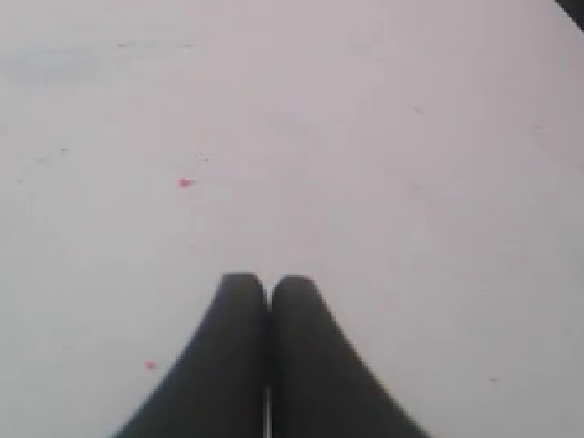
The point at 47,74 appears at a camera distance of 46.1 cm.
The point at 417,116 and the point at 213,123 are 10.8 cm apart.
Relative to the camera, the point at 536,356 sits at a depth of 33.2 cm.
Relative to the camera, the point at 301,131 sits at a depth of 42.9 cm.
